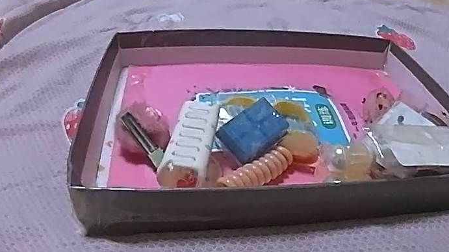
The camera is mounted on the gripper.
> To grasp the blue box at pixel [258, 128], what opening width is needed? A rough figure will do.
Just about 4 cm.
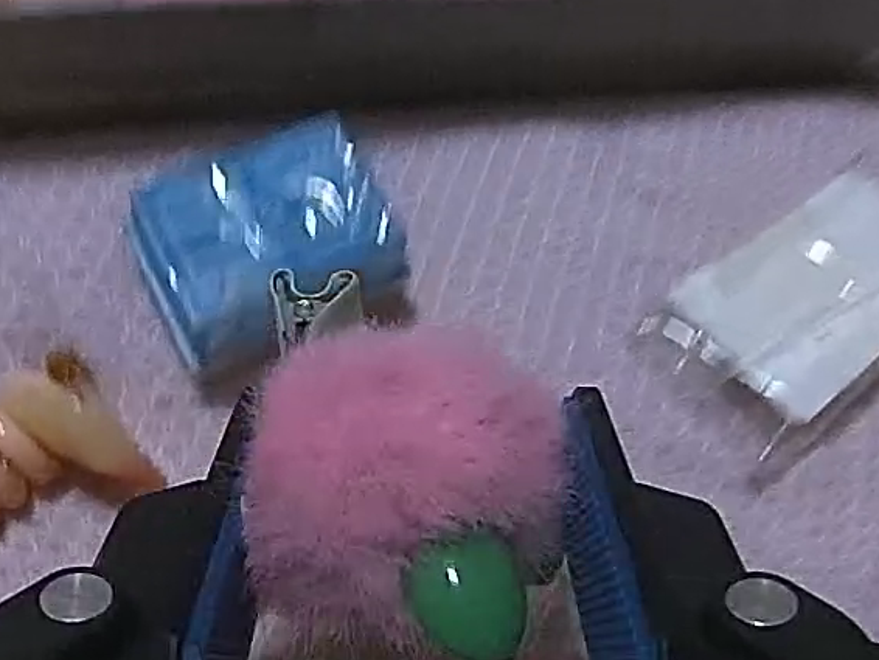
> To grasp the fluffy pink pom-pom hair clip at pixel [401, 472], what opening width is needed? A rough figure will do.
Just about 3 cm.
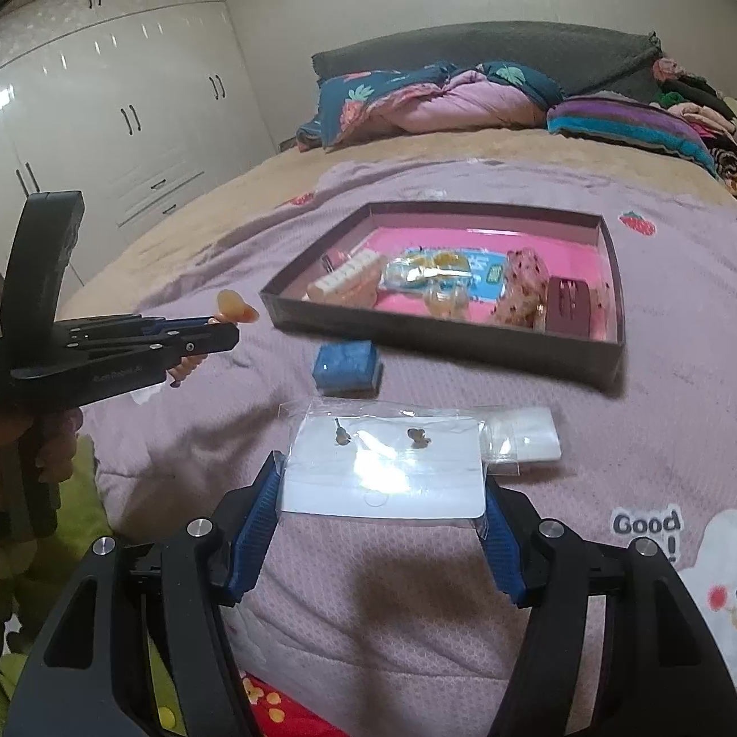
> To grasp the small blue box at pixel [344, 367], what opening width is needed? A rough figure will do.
Just about 5 cm.
